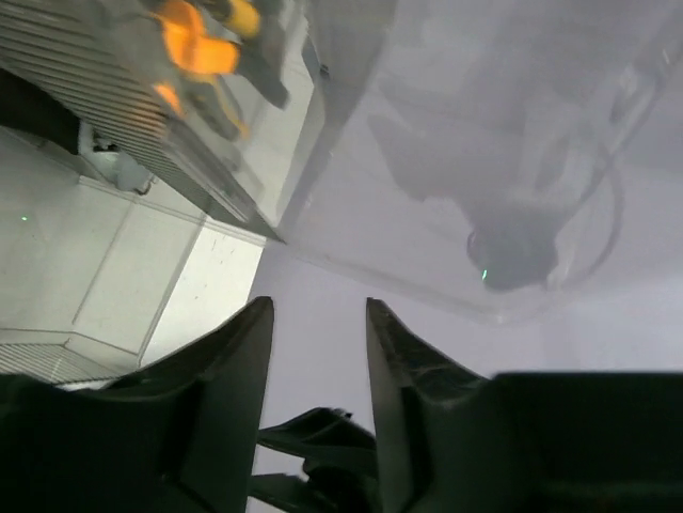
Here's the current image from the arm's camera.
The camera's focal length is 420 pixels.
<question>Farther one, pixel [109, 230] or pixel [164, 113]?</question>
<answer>pixel [109, 230]</answer>
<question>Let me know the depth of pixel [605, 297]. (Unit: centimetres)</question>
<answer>roughly 69.0cm</answer>
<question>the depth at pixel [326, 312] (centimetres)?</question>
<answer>roughly 77.1cm</answer>
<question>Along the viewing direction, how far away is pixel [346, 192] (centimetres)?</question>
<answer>roughly 76.9cm</answer>
